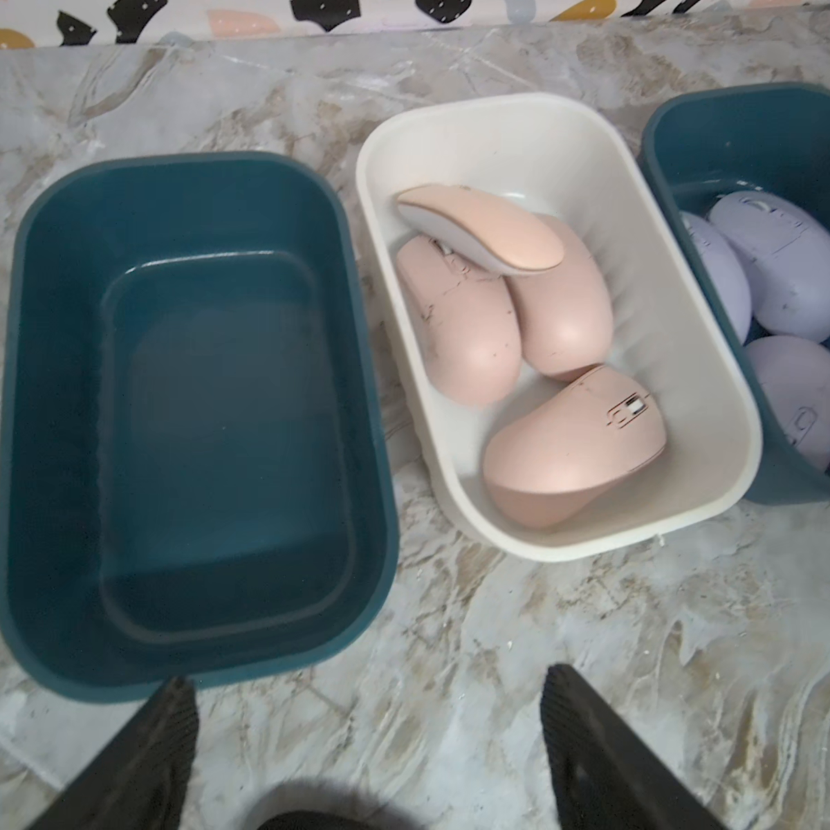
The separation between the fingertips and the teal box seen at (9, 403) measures 19.5 centimeters.
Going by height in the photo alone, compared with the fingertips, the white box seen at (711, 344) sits higher.
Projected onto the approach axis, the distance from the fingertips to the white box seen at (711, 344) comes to 16.4 centimeters.
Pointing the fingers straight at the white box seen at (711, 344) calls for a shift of 17.7 centimeters to the right and 2.0 centimeters up.
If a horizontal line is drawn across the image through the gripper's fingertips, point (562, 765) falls below it.
